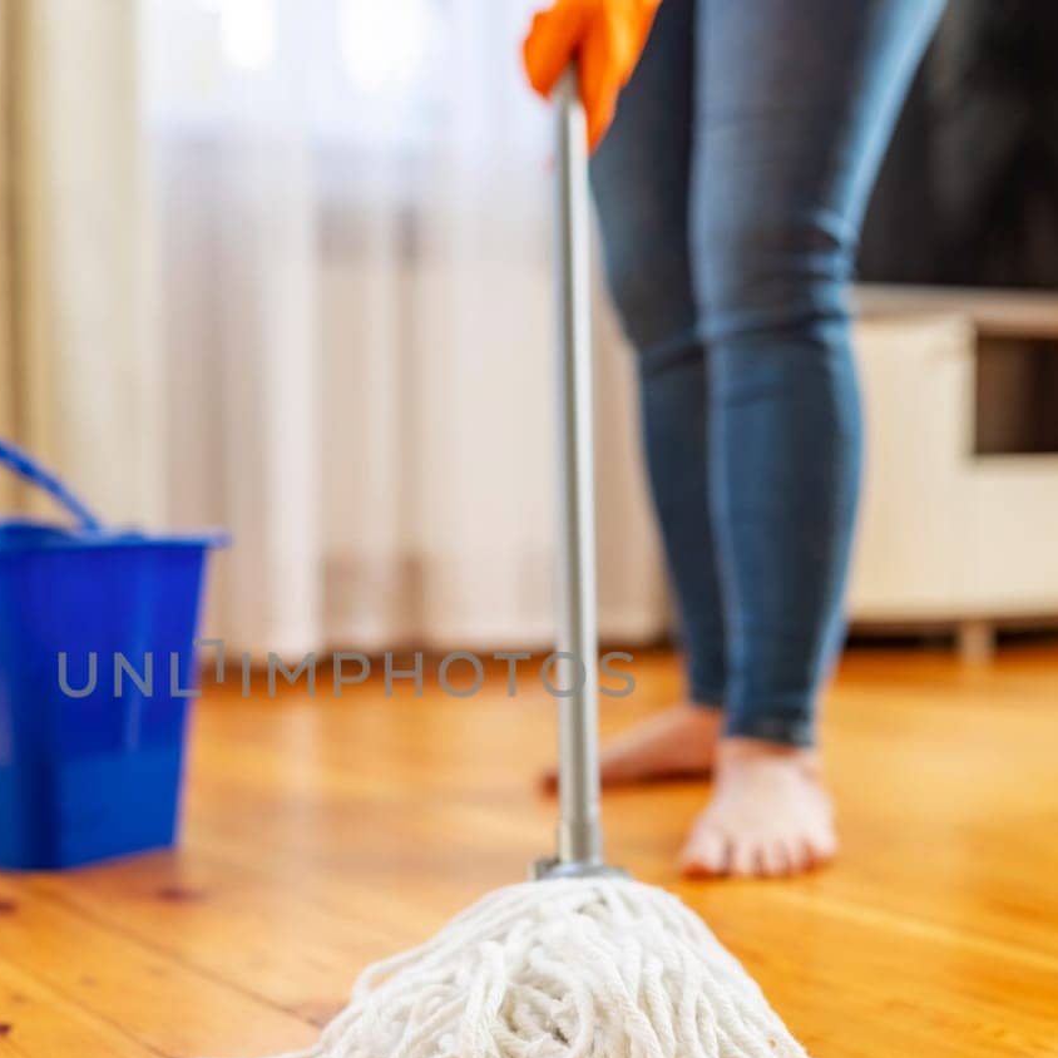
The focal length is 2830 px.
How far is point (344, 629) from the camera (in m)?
3.179
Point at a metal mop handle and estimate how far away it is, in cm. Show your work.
Position in the image: (576, 502)
Edge pixels: (569, 69), (582, 869)
Size in pixels = √((582 - 569)² + (869 - 69)²) = 800 px
Real size ≈ 42.8 cm
Distance = focal length × real size / size in pixels = 2830 × 42.8 / 800 = 151.4 cm
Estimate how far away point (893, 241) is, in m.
3.430
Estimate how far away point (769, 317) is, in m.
1.894
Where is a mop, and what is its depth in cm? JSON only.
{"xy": [576, 973], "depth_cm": 137.8}
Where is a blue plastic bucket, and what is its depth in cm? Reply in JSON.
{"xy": [6, 668], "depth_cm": 188.9}
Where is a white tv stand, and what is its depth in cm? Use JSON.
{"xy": [1051, 460], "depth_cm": 333.9}
